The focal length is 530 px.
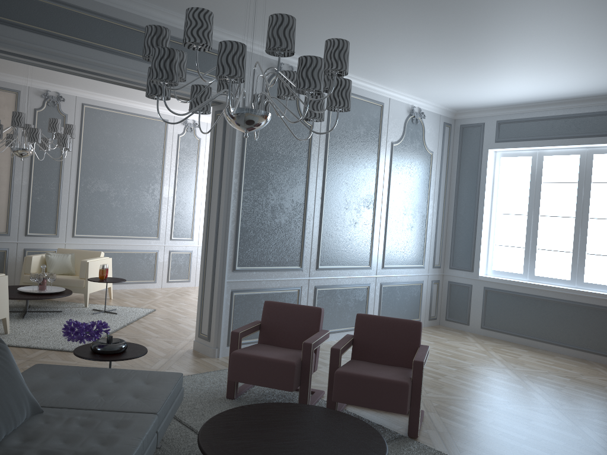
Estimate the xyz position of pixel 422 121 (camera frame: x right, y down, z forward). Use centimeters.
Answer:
(143, -116, 628)

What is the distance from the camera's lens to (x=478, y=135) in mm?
6513

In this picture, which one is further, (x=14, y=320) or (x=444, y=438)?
(x=14, y=320)

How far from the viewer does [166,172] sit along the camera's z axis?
318 inches

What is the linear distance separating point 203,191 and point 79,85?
2.48m

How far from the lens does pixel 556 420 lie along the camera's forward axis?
3.60 metres

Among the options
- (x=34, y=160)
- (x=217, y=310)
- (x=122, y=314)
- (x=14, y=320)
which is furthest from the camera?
(x=34, y=160)

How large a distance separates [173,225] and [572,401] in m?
5.97

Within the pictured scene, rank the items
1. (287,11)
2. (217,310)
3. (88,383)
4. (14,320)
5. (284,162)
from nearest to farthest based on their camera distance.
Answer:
(88,383) → (287,11) → (217,310) → (284,162) → (14,320)

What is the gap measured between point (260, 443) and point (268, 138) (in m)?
2.97

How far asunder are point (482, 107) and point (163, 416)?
5347 millimetres

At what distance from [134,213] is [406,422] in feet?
18.3

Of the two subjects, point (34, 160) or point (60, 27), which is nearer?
point (60, 27)

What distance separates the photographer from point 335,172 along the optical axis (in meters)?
5.36

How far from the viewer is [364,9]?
368cm

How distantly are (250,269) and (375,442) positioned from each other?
2.44m

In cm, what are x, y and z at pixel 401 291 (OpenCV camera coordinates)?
(115, 86, 620)

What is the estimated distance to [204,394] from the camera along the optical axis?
141 inches

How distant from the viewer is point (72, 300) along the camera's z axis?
661 cm

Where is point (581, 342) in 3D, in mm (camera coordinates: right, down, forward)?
(2912, 1299, 5511)

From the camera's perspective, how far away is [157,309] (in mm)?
6410

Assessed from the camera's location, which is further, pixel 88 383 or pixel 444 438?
pixel 444 438

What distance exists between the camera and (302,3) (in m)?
3.65
